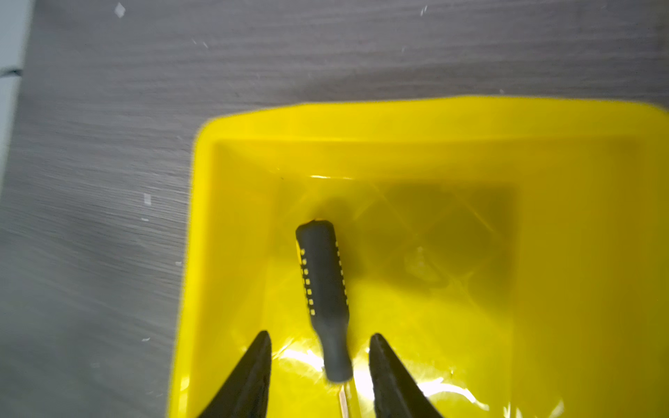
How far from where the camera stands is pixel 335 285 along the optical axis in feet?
0.468

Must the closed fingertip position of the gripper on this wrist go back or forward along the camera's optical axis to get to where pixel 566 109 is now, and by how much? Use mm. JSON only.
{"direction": "back", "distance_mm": 17}

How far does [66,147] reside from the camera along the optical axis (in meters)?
0.259

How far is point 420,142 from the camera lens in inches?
3.56

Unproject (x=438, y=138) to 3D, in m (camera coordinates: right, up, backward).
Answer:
(0.043, 0.025, -0.088)

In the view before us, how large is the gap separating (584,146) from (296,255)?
0.496 feet

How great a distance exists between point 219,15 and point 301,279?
22.3 cm

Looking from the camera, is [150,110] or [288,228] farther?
[150,110]

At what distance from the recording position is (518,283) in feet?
0.440

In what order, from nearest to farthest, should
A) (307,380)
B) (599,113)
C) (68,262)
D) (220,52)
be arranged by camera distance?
(599,113) → (307,380) → (220,52) → (68,262)

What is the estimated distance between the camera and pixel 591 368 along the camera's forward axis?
9.0 cm

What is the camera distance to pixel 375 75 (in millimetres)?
164

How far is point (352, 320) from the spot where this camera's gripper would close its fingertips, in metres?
0.072

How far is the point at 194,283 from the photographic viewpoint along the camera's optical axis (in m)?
0.111

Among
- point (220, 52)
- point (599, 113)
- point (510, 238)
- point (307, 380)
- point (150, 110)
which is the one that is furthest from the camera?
point (150, 110)

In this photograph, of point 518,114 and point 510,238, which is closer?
point 518,114

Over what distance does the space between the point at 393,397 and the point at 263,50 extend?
8.78 inches

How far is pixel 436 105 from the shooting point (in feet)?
0.288

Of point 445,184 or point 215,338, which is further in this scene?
point 445,184

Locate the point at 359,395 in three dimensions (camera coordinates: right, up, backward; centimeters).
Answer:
(2.4, -11.7, -15.7)

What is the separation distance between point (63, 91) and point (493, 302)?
0.451 m

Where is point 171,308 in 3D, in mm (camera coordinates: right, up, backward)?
(-132, -82, -205)

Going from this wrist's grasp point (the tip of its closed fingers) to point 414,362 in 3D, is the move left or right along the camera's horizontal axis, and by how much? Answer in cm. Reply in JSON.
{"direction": "right", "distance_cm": 5.9}

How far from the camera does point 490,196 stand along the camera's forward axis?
5.51 inches

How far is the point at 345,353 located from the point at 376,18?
0.212 metres

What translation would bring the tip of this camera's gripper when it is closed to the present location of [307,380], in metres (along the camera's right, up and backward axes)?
(-0.010, -0.063, -0.072)

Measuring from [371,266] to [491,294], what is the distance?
0.231ft
